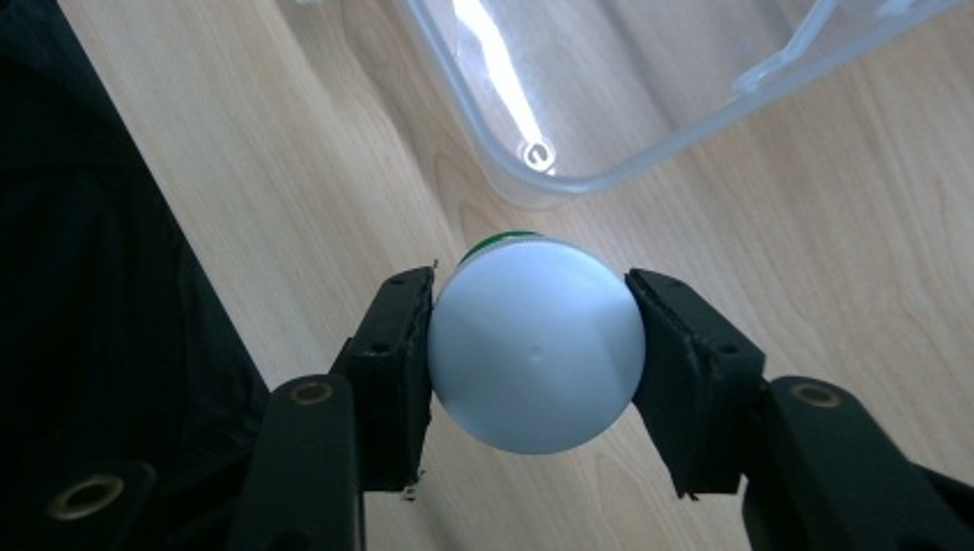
Prompt: Please work out how wide the white cap is. Answer in cm.
Response: about 3.8 cm

